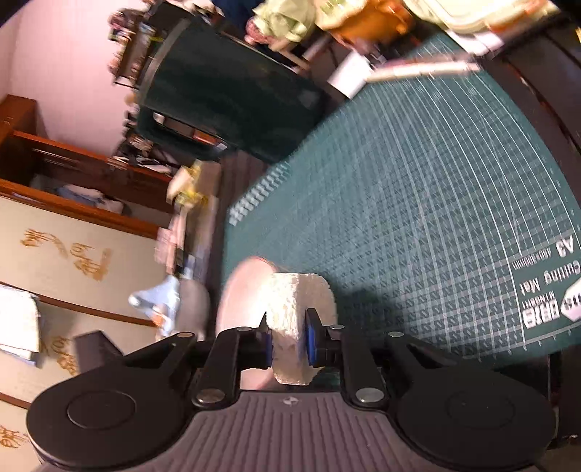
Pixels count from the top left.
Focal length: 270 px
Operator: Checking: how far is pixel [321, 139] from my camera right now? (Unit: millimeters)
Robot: 317 millimeters
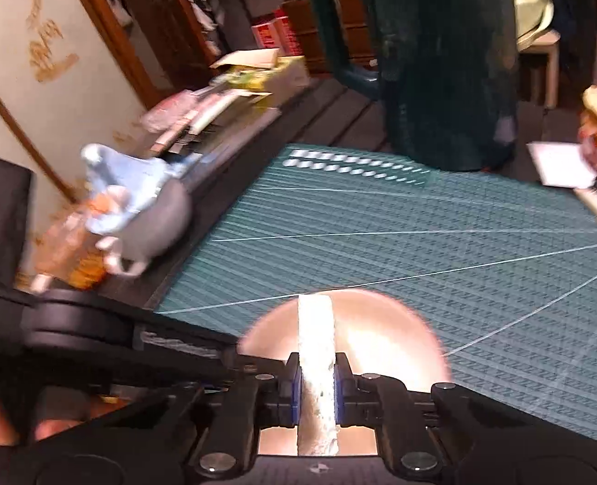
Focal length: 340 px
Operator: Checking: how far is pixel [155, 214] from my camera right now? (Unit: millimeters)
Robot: 327 millimeters
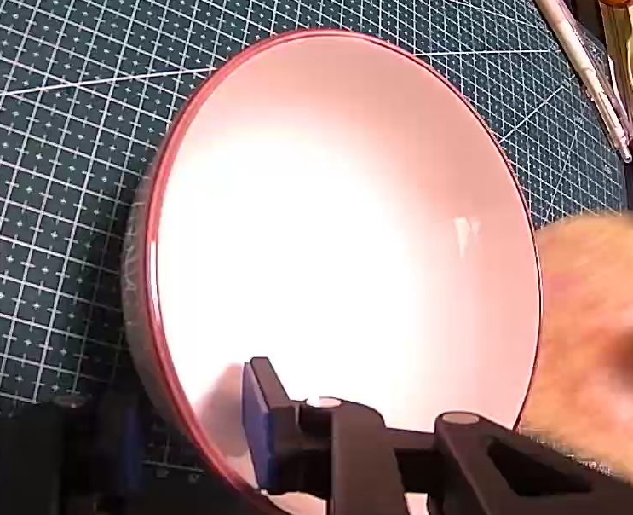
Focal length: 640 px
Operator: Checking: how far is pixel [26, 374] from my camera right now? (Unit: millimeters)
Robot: 150 millimeters
